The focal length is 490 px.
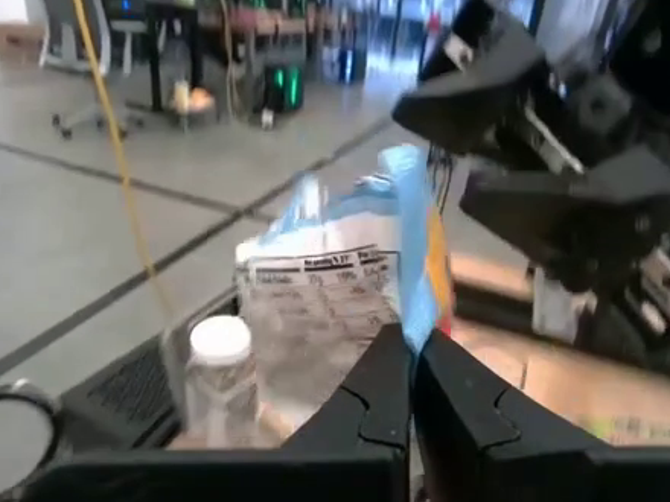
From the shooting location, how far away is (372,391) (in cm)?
7.3

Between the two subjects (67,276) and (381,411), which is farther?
(67,276)

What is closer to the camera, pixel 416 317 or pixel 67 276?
pixel 416 317

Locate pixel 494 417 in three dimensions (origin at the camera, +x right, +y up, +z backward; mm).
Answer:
(21, -22, -64)

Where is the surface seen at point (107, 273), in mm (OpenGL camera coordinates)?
(-971, -95, -2147)

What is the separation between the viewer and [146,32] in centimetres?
375.2

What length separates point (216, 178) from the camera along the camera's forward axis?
125.73 inches

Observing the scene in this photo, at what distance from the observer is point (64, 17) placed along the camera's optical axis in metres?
3.274

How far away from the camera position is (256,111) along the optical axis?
4378mm

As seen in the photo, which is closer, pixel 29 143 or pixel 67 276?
pixel 67 276

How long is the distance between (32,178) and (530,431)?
11.145ft

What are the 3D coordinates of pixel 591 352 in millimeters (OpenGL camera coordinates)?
(297, -117, -554)

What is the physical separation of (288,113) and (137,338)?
342.7 cm

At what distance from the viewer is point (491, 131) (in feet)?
0.743

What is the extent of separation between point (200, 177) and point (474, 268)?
275.8 centimetres

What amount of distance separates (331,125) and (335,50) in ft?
3.588

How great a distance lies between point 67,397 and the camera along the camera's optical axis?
2.463ft

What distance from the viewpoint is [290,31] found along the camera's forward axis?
15.327 feet

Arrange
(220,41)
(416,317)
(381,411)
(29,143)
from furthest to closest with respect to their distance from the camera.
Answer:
(220,41) > (29,143) > (416,317) > (381,411)

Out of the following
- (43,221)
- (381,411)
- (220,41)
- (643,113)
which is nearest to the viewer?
(381,411)

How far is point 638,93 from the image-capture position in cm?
19.8

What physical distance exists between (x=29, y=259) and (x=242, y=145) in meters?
1.960

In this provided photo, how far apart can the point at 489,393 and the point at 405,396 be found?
0.012 metres
